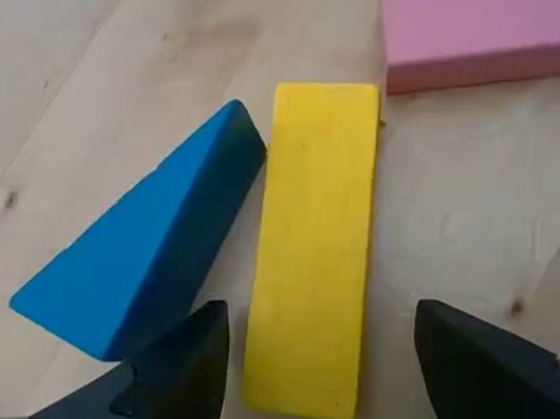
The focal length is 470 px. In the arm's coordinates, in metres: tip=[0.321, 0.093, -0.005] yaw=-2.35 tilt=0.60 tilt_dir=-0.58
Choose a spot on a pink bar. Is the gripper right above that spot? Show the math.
Pink bar: pixel (540, 28)
Going straight down, the gripper lands at: (318, 328)
Offset right in the picture ≈ 0.053 m
Offset up in the picture ≈ 0.065 m
Picture right, in the arm's axes = (cos(yaw), sin(yaw)) = (cos(-2.35), sin(-2.35)) = (-0.703, -0.711)
Picture up, in the arm's axes = (-sin(yaw), cos(yaw)) = (0.711, -0.703)
Move = offset right × picture right + offset up × picture up = 0.053 × (-0.703, -0.711) + 0.065 × (0.711, -0.703) = (0.009, -0.083) m
Goal = tip + move = (0.321, 0.093) + (0.009, -0.083) = (0.330, 0.010) m
Distance to move = √(0.009² + (-0.083)²) = 0.083 m
Lined up (within 0.02 m)? 0.083 ≥ 0.02, so no
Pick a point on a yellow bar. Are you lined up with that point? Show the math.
Yellow bar: pixel (312, 250)
Going straight down, the gripper lands at: (318, 328)
Offset right in the picture ≈ -0.001 m
Offset up in the picture ≈ 0.016 m
Picture right, in the arm's axes = (cos(yaw), sin(yaw)) = (cos(-2.35), sin(-2.35)) = (-0.703, -0.711)
Picture up, in the arm's axes = (-sin(yaw), cos(yaw)) = (0.711, -0.703)
Move = offset right × picture right + offset up × picture up = -0.001 × (-0.703, -0.711) + 0.016 × (0.711, -0.703) = (0.012, -0.011) m
Goal = tip + move = (0.321, 0.093) + (0.012, -0.011) = (0.333, 0.082) m
Distance to move = √(0.012² + (-0.011)²) = 0.016 m
Lined up (within 0.02 m)? 0.016 < 0.02, so yes
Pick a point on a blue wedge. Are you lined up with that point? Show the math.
Blue wedge: pixel (144, 257)
Going straight down, the gripper lands at: (318, 328)
Offset right in the picture ≈ -0.033 m
Offset up in the picture ≈ 0.012 m
Picture right, in the arm's axes = (cos(yaw), sin(yaw)) = (cos(-2.35), sin(-2.35)) = (-0.703, -0.711)
Picture up, in the arm's axes = (-sin(yaw), cos(yaw)) = (0.711, -0.703)
Move = offset right × picture right + offset up × picture up = -0.033 × (-0.703, -0.711) + 0.012 × (0.711, -0.703) = (0.032, 0.015) m
Goal = tip + move = (0.321, 0.093) + (0.032, 0.015) = (0.353, 0.108) m
Distance to move = √(0.032² + 0.015²) = 0.035 m
Lined up (within 0.02 m)? 0.035 ≥ 0.02, so no
